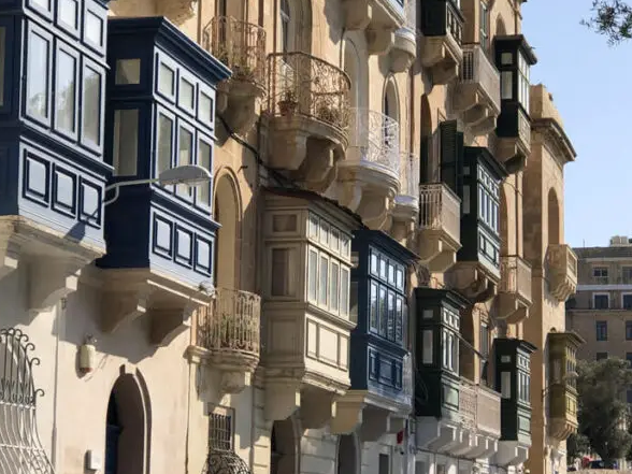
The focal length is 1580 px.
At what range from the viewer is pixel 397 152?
3111 cm

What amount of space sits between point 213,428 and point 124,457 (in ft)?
9.28

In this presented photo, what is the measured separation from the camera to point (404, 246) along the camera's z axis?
1289 inches

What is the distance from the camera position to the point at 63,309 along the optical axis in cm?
1915

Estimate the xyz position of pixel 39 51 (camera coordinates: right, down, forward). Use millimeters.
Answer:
(-2984, -2003, 17226)

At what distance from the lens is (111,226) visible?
19.9 meters

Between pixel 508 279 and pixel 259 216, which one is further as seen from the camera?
pixel 508 279

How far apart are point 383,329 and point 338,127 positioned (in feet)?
16.1

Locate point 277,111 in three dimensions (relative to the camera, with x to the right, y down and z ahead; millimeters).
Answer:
(-638, -2104, 26622)

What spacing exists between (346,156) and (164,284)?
32.7 feet

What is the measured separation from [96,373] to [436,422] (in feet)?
57.4

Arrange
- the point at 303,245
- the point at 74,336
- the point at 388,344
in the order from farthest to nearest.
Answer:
1. the point at 388,344
2. the point at 303,245
3. the point at 74,336

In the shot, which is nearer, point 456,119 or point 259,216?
point 259,216

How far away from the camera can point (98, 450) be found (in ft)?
65.5

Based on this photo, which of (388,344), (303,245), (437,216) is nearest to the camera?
(303,245)

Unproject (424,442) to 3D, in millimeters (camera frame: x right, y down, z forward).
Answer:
(2495, 4742, 36408)

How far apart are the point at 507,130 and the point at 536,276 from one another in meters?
8.15

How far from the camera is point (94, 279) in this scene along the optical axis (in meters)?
19.9

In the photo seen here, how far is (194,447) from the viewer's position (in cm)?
2349

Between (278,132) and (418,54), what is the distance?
1138 cm

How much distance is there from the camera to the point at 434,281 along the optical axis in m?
38.1

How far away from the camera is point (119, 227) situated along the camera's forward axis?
19.9 meters
